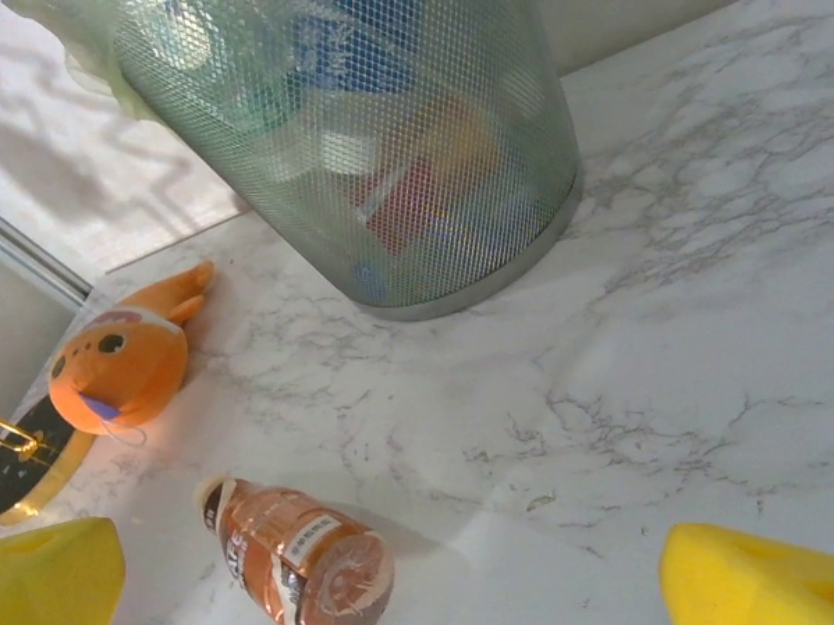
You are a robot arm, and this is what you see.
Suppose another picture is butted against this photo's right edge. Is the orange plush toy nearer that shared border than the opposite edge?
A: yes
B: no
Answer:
B
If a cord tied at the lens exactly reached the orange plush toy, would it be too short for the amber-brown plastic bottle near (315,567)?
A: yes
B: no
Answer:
B
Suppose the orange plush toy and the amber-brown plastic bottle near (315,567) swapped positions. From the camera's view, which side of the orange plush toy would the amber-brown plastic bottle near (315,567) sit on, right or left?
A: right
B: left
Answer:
B
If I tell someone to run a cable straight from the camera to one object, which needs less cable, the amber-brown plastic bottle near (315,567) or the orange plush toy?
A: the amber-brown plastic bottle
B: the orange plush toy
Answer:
A
